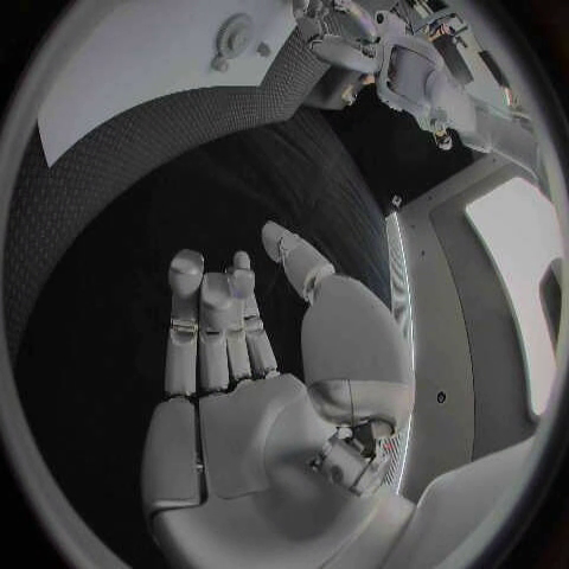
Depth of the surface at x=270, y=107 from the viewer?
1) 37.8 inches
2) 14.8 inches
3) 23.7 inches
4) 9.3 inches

2

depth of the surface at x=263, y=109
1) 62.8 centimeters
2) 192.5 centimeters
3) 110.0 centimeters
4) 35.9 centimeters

4

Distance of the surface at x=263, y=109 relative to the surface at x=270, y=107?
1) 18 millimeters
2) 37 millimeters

2

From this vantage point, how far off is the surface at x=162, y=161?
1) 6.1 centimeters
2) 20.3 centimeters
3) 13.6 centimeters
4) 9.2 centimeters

2

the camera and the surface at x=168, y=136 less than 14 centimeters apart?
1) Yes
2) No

2

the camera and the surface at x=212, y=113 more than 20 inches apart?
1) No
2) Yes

1

